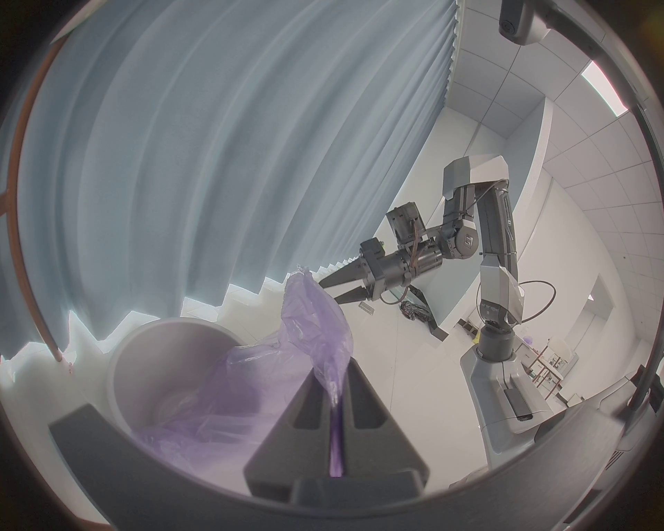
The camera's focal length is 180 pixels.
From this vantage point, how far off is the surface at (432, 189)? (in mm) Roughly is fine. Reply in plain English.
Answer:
2129 millimetres, roughly.
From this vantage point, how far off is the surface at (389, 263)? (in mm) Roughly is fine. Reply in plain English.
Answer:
263 millimetres, roughly.
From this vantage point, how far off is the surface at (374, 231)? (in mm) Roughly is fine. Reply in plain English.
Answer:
2096 millimetres, roughly.
